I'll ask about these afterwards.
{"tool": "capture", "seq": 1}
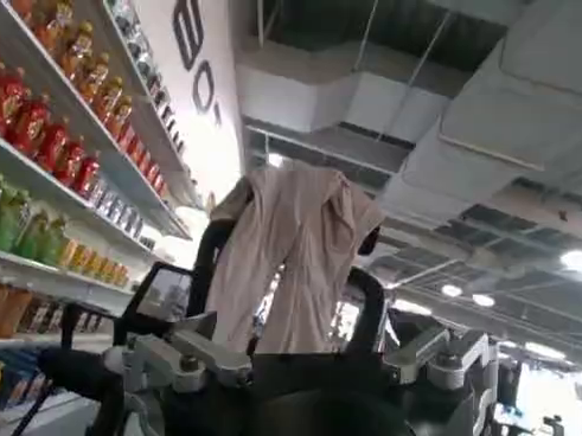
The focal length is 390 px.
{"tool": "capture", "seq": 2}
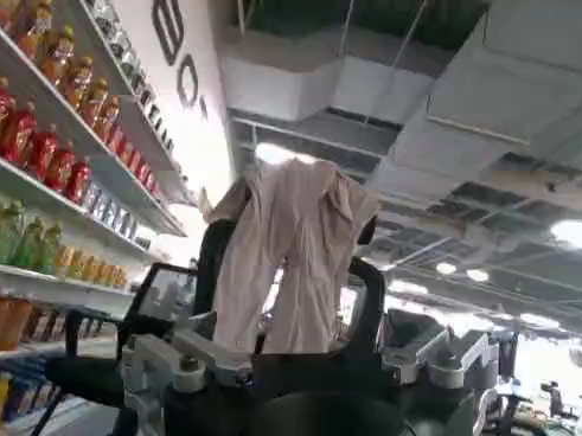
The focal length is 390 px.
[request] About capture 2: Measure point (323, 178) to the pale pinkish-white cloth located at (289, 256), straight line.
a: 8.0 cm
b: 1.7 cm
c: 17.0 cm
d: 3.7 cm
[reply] c
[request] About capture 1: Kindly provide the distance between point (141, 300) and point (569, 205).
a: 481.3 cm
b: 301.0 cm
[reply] b
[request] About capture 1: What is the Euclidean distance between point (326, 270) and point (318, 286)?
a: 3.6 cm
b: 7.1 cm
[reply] a
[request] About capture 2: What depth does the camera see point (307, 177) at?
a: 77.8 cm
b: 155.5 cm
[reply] a
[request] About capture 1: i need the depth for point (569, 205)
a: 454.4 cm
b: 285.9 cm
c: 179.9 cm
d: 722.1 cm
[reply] b
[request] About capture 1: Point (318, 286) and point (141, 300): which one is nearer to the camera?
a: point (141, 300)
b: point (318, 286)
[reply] b
